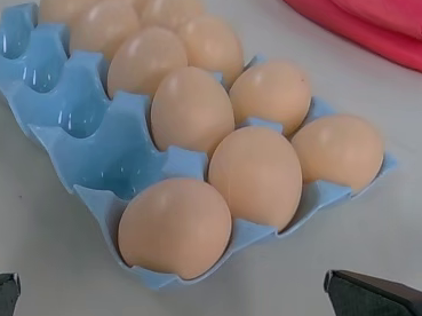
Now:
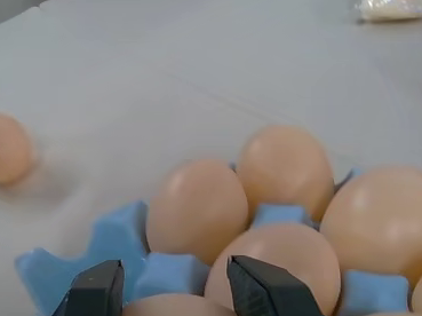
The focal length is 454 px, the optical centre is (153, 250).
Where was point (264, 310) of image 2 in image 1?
on the gripper
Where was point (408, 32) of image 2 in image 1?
out of view
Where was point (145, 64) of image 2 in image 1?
out of view
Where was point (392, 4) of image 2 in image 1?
out of view
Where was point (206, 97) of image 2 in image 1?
out of view
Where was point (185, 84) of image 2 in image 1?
out of view
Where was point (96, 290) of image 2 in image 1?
on the gripper
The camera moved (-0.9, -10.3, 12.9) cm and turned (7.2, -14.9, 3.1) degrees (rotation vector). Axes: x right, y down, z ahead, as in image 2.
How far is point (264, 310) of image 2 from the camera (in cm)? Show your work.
Same point in image 1: it moves with the camera, so can't triangulate
Depth by eye: about 7.7 cm
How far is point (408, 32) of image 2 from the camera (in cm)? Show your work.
Same point in image 1: out of view, so can't triangulate
Depth by eye: about 34.8 cm
